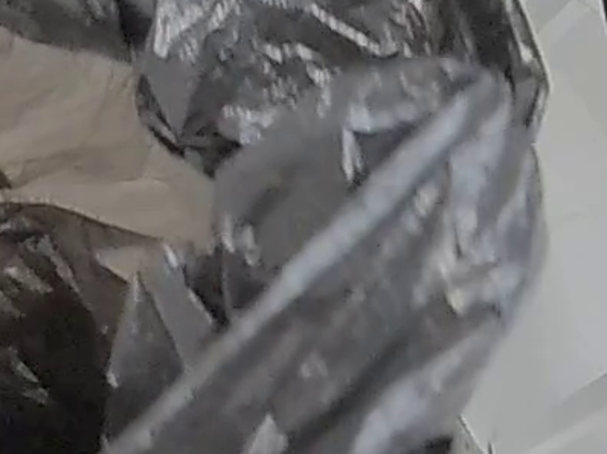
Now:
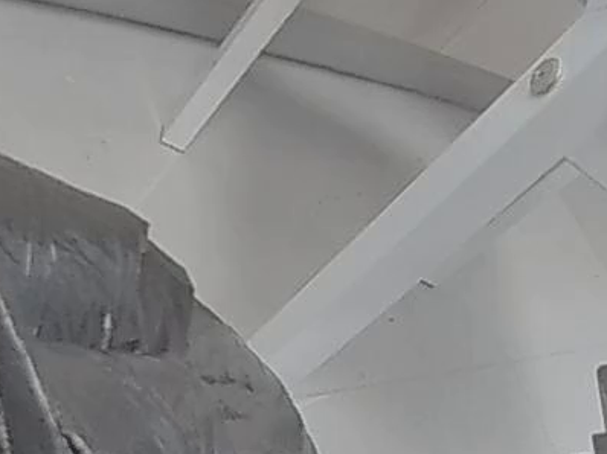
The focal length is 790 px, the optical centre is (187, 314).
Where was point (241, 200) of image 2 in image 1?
hidden
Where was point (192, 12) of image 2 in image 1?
out of view
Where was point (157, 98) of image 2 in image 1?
out of view
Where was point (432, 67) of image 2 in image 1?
out of view
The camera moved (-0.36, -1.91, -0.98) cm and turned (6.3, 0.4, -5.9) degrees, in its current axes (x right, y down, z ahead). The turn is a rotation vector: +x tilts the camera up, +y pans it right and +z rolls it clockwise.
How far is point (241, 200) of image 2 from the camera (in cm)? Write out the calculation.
Same point in image 1: hidden, so can't triangulate
Estimated depth ≈ 76.8 cm
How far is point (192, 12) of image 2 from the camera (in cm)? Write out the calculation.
Same point in image 1: out of view, so can't triangulate
Estimated depth ≈ 80.5 cm
